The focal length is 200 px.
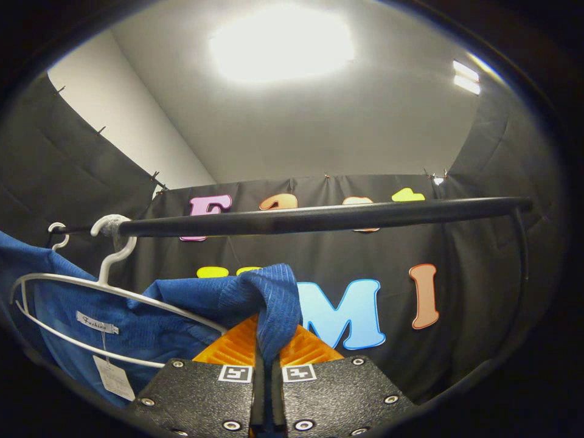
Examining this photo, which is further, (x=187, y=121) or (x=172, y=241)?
(x=187, y=121)

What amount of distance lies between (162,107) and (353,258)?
2.543 meters

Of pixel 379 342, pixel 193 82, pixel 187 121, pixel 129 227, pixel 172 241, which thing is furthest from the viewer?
pixel 187 121

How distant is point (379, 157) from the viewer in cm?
230.8

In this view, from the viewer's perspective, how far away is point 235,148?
2.246 meters

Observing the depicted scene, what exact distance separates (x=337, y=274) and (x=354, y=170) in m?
2.251

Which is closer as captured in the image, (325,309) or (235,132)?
(325,309)

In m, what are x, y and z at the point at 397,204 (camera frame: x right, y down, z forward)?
(0.071, -0.011, 0.117)

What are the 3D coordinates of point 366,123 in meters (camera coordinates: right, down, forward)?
(0.889, -1.234, 1.883)

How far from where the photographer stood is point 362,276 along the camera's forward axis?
0.647 metres

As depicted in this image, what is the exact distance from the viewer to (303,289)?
0.637 meters

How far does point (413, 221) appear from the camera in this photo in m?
0.113

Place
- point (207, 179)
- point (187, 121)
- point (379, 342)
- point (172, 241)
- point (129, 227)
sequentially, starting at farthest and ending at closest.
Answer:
point (207, 179)
point (187, 121)
point (172, 241)
point (379, 342)
point (129, 227)

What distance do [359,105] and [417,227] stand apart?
170.4 cm

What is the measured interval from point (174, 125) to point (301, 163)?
1.759 metres

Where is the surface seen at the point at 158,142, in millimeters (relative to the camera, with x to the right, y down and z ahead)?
(-1450, -995, 1650)

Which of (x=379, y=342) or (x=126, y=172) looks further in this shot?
(x=126, y=172)

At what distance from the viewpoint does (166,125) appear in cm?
171.2

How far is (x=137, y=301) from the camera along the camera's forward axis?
0.137m

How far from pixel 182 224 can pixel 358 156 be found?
2.579 m

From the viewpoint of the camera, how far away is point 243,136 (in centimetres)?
209.5

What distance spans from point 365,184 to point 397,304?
2.323 ft

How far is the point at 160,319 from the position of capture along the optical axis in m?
0.139
